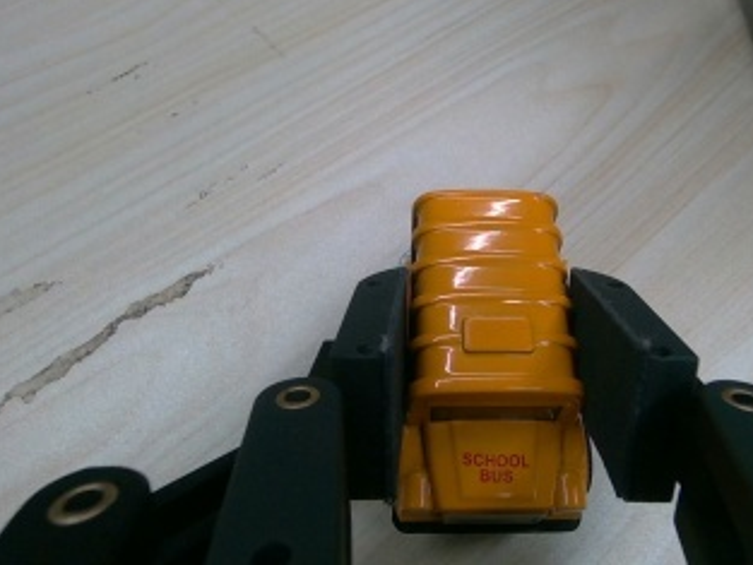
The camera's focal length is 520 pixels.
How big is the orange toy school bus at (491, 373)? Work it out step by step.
Physical span ~ 6.8 cm
Endpoints: (491, 191), (491, 522)
Span in pixels = 522 - 191 = 331 px
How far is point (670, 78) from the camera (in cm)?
18.4
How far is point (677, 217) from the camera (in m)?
0.16
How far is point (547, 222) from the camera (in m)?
0.12
